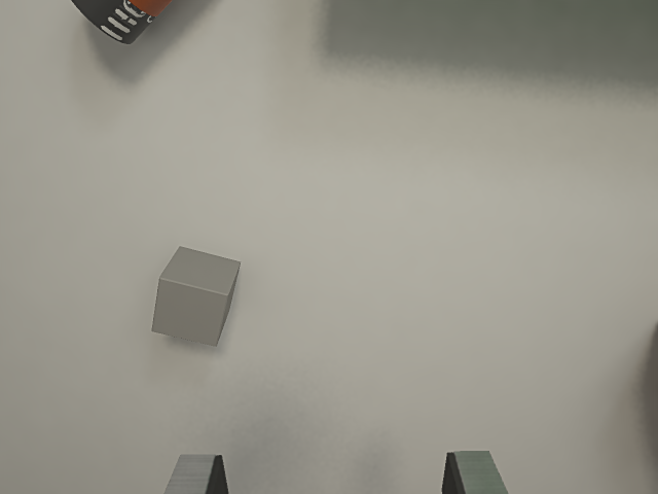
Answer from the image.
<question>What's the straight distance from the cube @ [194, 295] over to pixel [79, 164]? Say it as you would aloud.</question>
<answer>Seven centimetres</answer>
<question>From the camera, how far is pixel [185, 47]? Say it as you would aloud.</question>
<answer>Eighteen centimetres</answer>
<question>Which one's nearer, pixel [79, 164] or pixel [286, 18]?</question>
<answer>Pixel [286, 18]</answer>
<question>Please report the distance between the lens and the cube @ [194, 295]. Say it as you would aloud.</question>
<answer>Nineteen centimetres</answer>
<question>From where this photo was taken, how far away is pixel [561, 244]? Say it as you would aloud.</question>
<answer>Twenty-one centimetres</answer>
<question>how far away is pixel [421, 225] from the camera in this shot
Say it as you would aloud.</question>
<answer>Twenty-one centimetres</answer>
